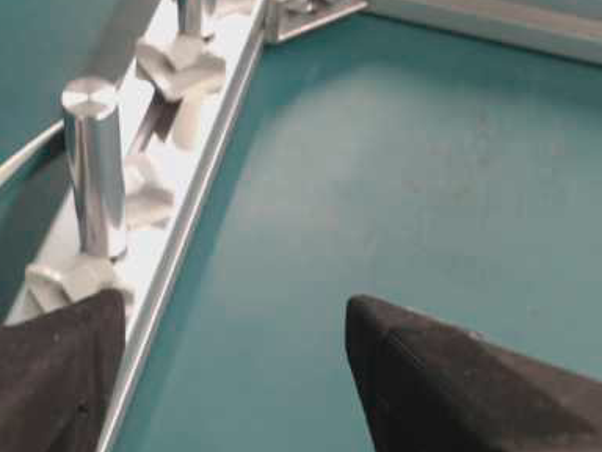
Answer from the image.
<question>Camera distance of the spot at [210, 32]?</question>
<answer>About 27.0 centimetres</answer>
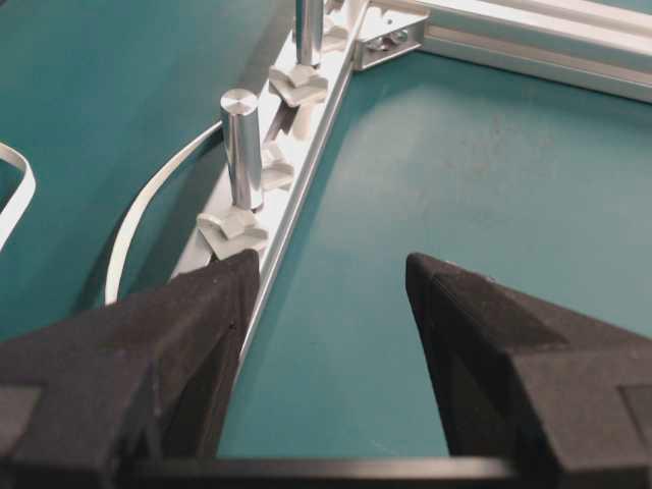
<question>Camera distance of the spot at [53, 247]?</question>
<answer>About 24.8 centimetres</answer>
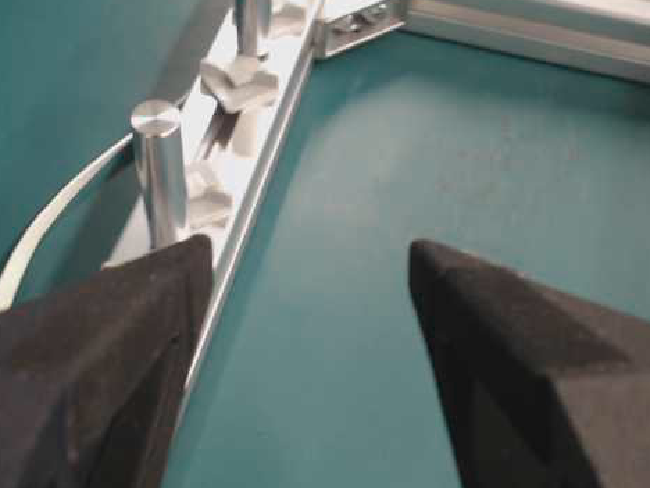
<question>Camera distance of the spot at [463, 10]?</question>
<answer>About 31.4 centimetres</answer>
